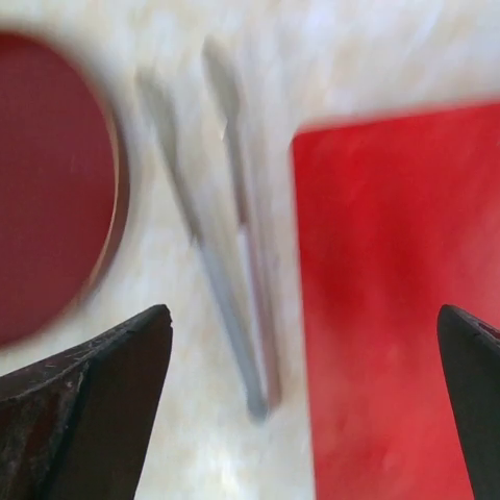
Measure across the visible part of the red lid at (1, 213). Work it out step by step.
True span ≈ 29.1 cm
Edges: (1, 31), (1, 345)
Span in the image = 345 - 31 = 314 px
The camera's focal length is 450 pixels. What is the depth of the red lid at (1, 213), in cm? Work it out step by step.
Depth = focal length · true span / span in the image = 450 · 29.1 / 314 = 41.7 cm
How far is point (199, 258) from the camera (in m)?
0.371
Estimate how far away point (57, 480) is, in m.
0.081
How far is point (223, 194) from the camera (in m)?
0.367
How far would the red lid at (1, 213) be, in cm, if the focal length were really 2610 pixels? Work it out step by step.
Depth = focal length · true span / span in the image = 2610 · 29.1 / 314 = 241.9 cm
